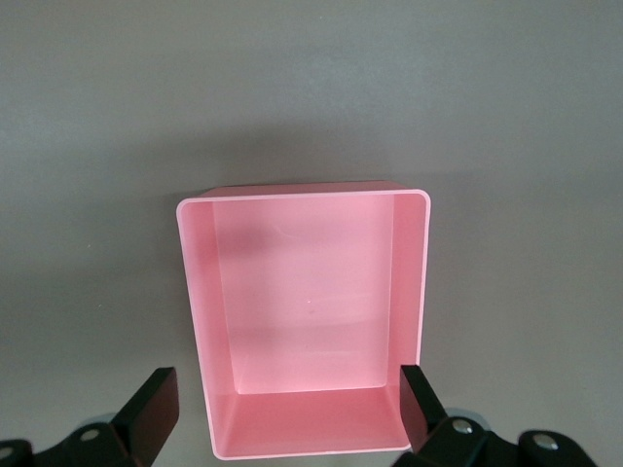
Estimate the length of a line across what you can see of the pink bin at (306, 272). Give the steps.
Actual span ≈ 24.2 cm
Edges: (193, 324), (422, 315)
Apparent span = sqrt((422 - 193)^2 + (324 - 315)^2) = 229 px
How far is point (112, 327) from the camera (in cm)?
49.7
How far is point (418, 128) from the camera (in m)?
0.431
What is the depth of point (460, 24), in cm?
39.9
